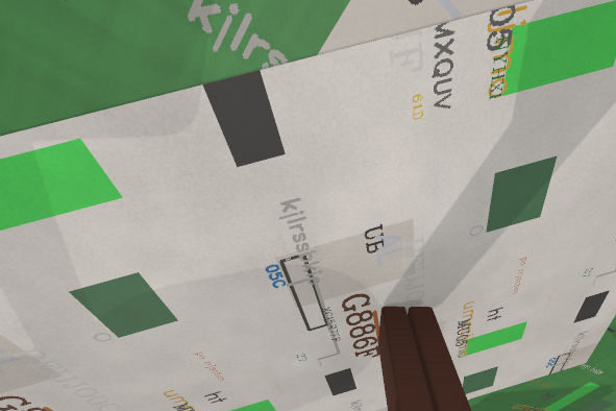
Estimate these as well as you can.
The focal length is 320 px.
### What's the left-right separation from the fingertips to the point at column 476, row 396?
right 6.2 centimeters

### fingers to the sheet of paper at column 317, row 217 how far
roughly 6.5 centimeters

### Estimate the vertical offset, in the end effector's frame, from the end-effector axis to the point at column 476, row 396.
down 9.3 centimeters

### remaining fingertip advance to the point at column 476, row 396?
roughly 3.3 centimeters

